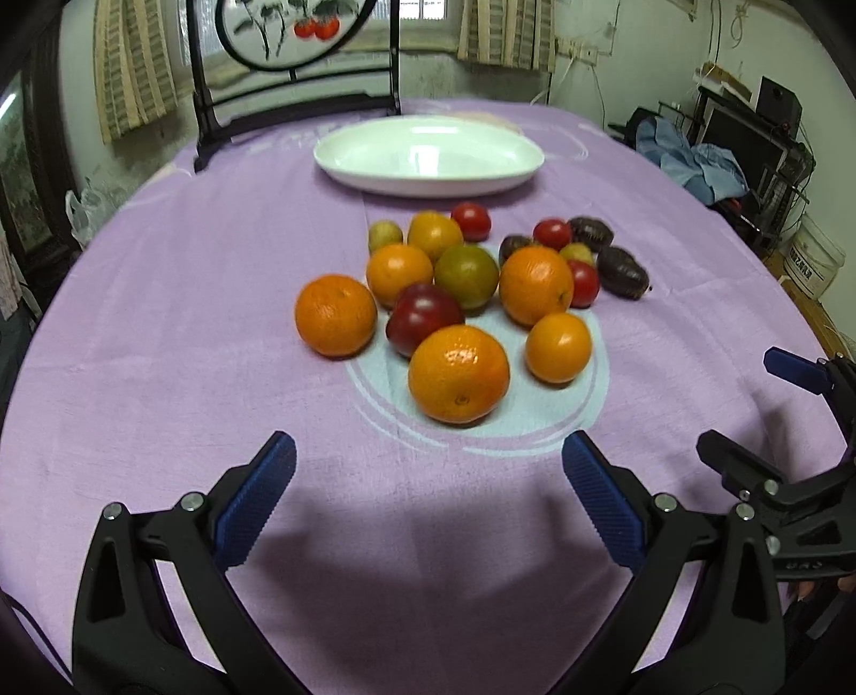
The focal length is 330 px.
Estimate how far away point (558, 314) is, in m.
0.158
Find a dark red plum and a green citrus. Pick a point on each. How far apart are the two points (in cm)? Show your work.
Dark red plum: pixel (425, 319), depth ≈ 15.3 cm
Green citrus: pixel (467, 275), depth ≈ 17.7 cm
Offset across the image ≈ 3.4 cm
Depth offset = 17.7 - 15.3 = 2.4 cm
Total distance = √(offset across the image² + depth offset²) = √(3.4² + 2.4²) = 4.2 cm
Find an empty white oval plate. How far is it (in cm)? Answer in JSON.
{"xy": [428, 155], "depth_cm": 35.3}
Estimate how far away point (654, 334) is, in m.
0.188
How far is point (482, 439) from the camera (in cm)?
14.5
